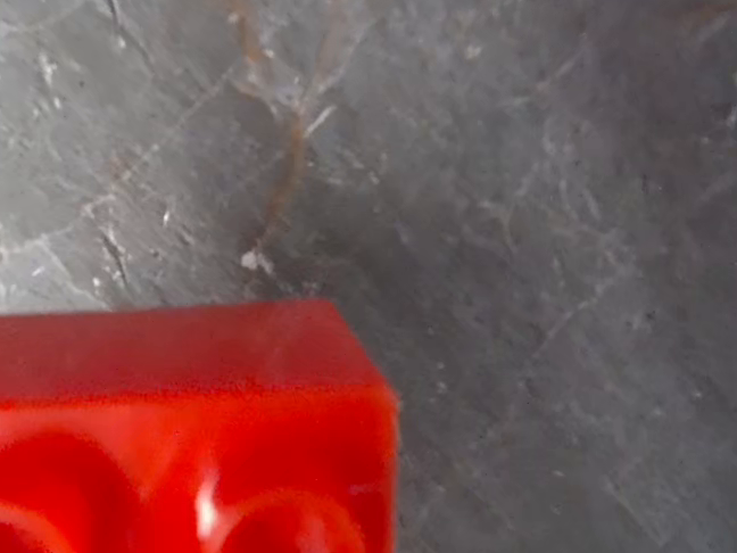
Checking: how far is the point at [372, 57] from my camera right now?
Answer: About 104 mm
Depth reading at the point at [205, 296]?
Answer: About 104 mm
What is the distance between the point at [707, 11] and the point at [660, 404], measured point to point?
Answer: About 50 mm
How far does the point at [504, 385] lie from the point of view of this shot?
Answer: About 118 mm
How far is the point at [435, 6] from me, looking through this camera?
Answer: About 105 mm
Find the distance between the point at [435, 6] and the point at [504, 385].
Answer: About 50 mm
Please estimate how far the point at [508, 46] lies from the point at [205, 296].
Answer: About 50 mm
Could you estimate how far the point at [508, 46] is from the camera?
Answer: About 108 mm
